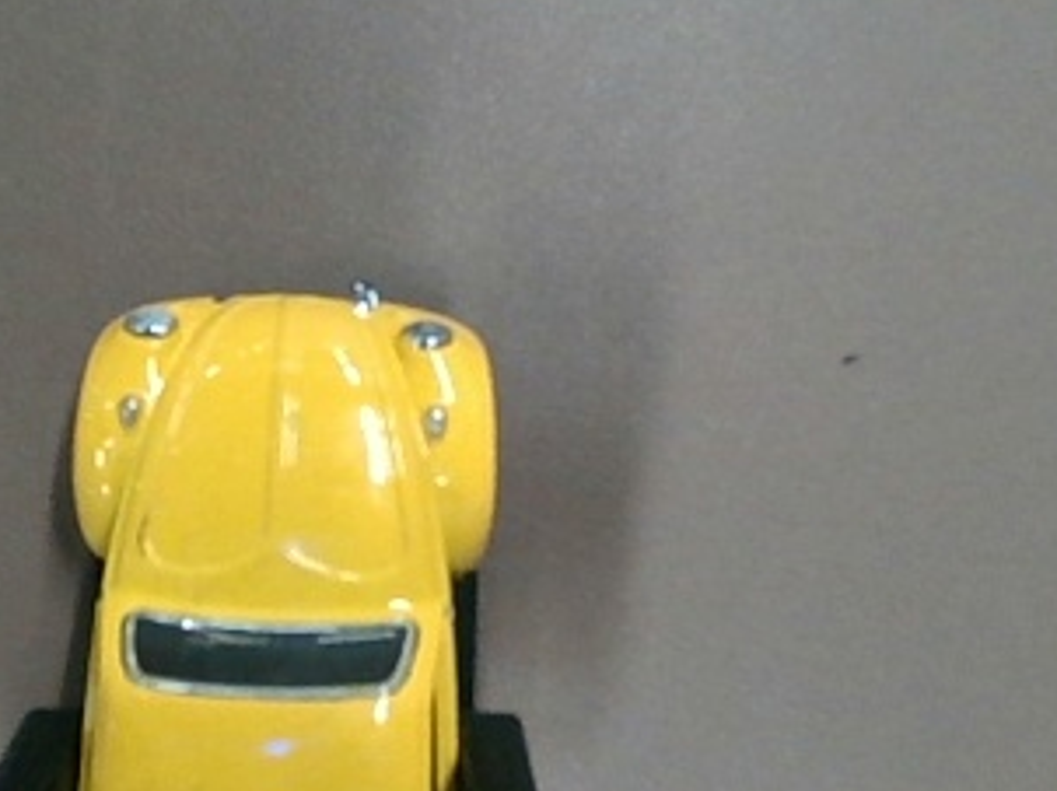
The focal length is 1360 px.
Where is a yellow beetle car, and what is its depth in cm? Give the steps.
Pixel: (278, 449)
Edges: (89, 705), (460, 714)
Span in the image = sqrt((460 - 89)^2 + (714 - 705)^2) = 371 px
Real span ≈ 3.6 cm
Depth = focal length * real span / span in the image = 1360 * 3.6 / 371 = 13.2 cm
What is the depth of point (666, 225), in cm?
17.4
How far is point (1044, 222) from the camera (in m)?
0.18
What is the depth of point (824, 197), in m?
0.17
